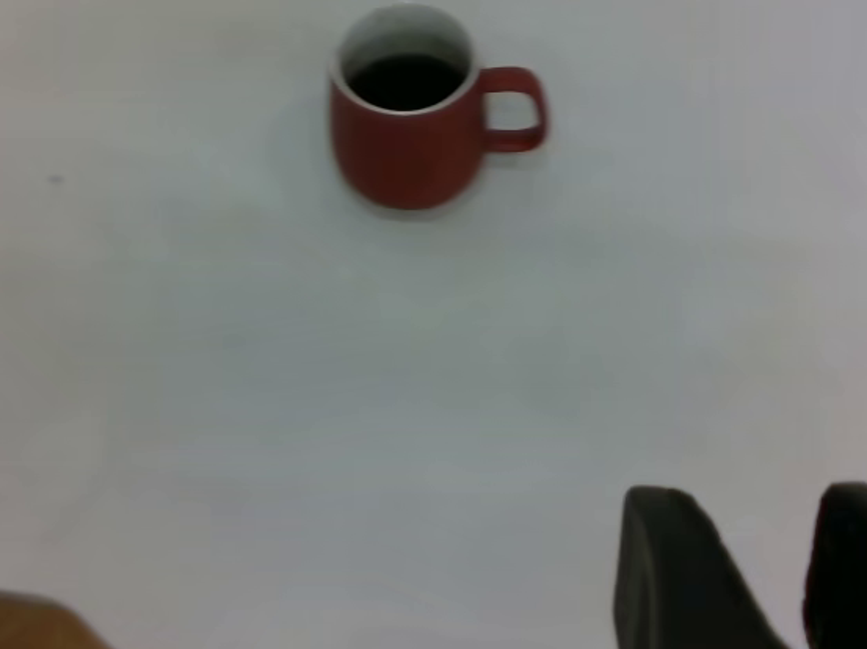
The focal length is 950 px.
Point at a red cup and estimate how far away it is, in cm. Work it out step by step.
Pixel: (413, 126)
Endpoints: (370, 13), (472, 179)
Apparent span = √((472 - 370)² + (179 - 13)²) = 195 px
Real span ≈ 10.7 cm
Depth = focal length · real span / apparent span = 950 · 10.7 / 195 = 52.1 cm
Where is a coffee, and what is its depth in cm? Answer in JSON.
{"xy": [408, 79], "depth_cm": 54.7}
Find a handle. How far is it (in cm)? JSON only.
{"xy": [518, 112], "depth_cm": 59.4}
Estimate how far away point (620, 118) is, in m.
0.59
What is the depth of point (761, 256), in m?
0.54
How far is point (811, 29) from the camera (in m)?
0.62
